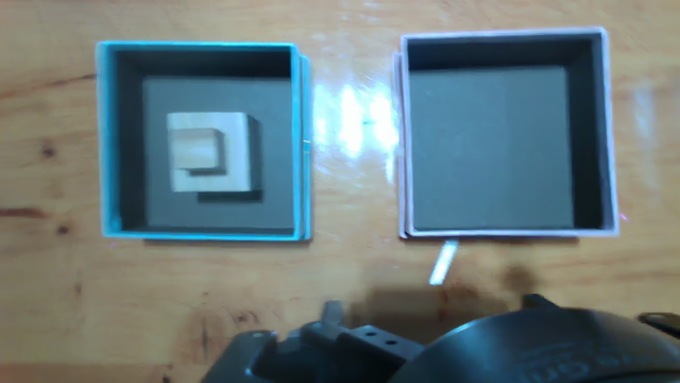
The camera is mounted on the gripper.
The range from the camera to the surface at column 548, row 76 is 41.4 cm.
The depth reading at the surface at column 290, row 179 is 42.6 cm.
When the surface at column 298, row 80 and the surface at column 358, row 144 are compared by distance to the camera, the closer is the surface at column 298, row 80.
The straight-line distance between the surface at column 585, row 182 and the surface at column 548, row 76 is 9.7 cm.
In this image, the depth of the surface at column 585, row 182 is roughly 38.7 cm.
